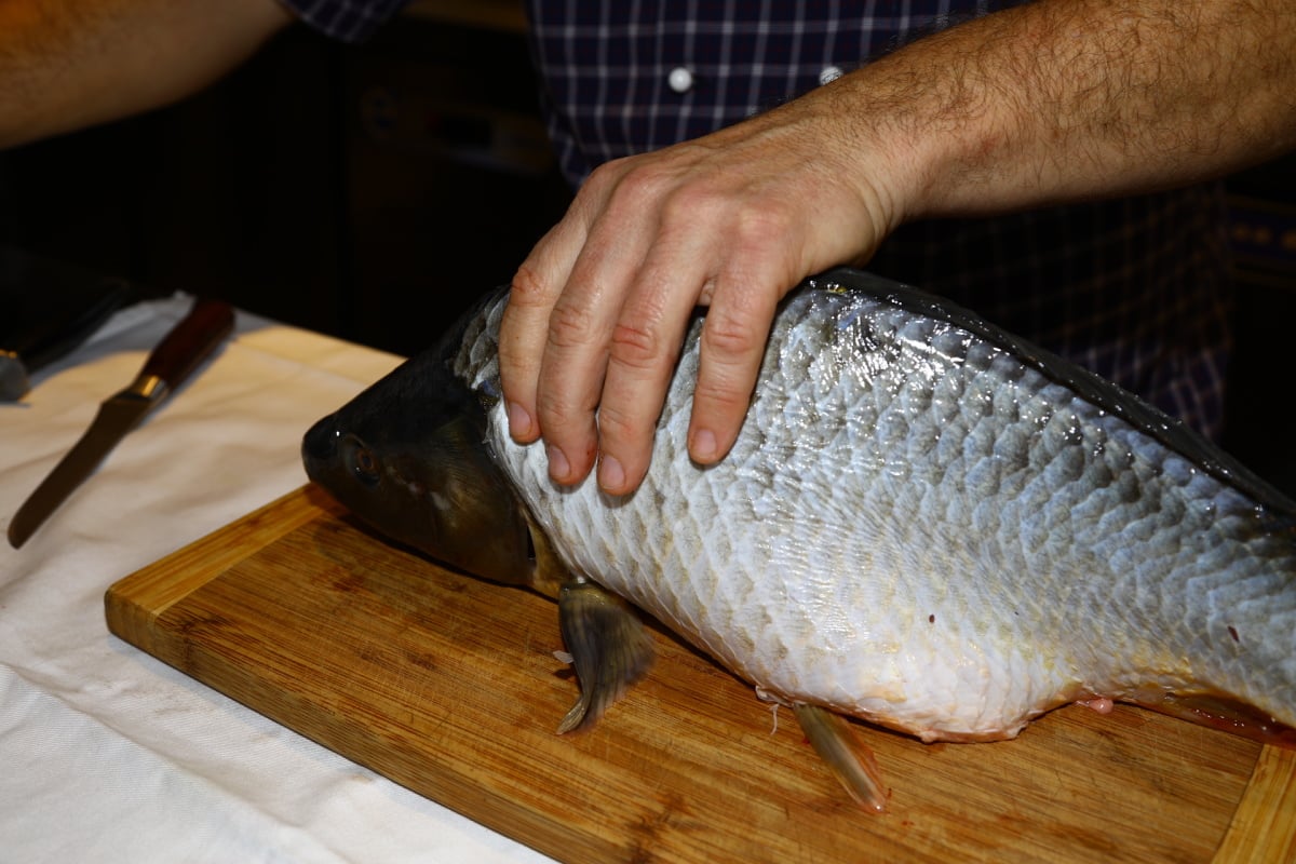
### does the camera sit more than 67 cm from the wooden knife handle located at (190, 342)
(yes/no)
yes

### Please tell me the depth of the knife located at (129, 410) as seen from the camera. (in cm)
92.5

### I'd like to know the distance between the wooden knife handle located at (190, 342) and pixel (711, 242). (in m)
0.419

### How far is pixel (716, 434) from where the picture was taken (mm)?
700

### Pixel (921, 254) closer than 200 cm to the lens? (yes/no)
yes

